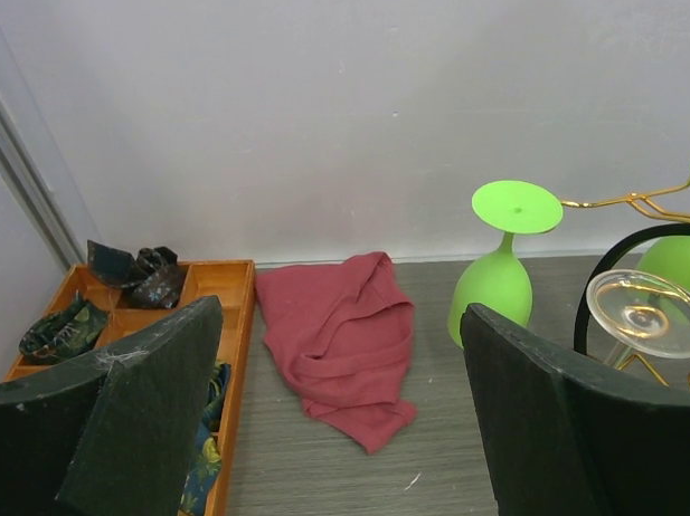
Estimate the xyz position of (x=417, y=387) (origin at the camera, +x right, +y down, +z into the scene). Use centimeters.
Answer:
(8.8, 15.6, 52.8)

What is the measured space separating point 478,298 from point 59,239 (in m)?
0.588

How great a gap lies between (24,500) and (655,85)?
2.286ft

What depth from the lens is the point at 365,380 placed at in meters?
0.506

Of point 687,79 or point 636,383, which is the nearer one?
point 636,383

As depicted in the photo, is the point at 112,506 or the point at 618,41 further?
the point at 618,41

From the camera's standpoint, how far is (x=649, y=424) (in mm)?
58

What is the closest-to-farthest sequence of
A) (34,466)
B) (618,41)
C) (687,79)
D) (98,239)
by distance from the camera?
(34,466)
(618,41)
(687,79)
(98,239)

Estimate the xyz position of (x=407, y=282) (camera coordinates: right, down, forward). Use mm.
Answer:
(94, 36, 659)

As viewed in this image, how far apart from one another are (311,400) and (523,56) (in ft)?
1.551

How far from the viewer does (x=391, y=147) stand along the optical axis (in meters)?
0.586

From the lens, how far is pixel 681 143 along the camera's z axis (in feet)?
1.969

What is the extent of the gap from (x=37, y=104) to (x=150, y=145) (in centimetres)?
13.0

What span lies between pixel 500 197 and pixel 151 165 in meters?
0.447

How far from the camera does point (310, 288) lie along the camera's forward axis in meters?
0.608

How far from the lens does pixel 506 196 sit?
1.256ft

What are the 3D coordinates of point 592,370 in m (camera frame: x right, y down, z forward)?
(0.050, 0.023, 0.088)

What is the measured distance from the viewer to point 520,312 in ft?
1.333

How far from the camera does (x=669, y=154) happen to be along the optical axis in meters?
0.612

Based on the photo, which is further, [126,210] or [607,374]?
[126,210]

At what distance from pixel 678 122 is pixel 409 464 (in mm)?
563

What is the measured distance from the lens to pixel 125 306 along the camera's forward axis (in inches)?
22.14

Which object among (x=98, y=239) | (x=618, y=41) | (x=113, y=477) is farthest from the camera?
(x=98, y=239)
